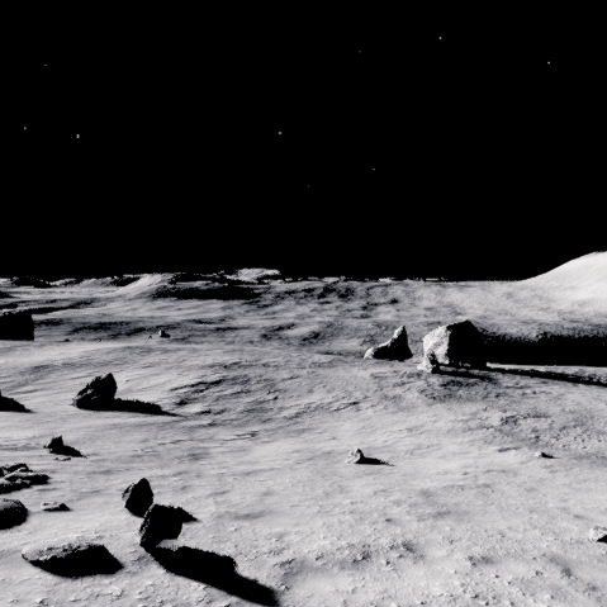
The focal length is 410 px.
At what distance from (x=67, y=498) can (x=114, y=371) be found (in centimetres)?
3447

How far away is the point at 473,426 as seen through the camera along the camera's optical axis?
22540 mm

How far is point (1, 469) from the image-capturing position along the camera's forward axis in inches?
425

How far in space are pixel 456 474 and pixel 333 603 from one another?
9.48 meters

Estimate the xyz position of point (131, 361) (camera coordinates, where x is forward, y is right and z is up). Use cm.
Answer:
(4596, -2039, -699)

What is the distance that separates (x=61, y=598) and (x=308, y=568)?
3.29 meters

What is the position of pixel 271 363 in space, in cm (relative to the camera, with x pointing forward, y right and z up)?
(4772, -401, -711)

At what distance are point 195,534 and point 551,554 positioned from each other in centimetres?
586

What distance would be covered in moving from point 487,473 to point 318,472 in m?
5.28

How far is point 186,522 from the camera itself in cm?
753

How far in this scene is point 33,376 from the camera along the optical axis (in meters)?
38.7

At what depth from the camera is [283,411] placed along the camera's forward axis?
86.3ft

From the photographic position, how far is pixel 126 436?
18.1 m

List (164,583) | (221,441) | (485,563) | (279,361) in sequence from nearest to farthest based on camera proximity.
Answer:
1. (164,583)
2. (485,563)
3. (221,441)
4. (279,361)

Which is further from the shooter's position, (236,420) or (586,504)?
(236,420)

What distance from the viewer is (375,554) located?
22.4ft

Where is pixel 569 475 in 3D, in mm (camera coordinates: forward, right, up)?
(13277, 7846, -5177)

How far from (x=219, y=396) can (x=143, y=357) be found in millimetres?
23312

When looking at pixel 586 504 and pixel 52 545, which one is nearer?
pixel 52 545

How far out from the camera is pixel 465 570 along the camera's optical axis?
6.36m

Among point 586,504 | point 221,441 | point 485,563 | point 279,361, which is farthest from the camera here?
point 279,361

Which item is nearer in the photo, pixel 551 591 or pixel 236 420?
pixel 551 591

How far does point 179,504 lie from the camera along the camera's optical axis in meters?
8.86
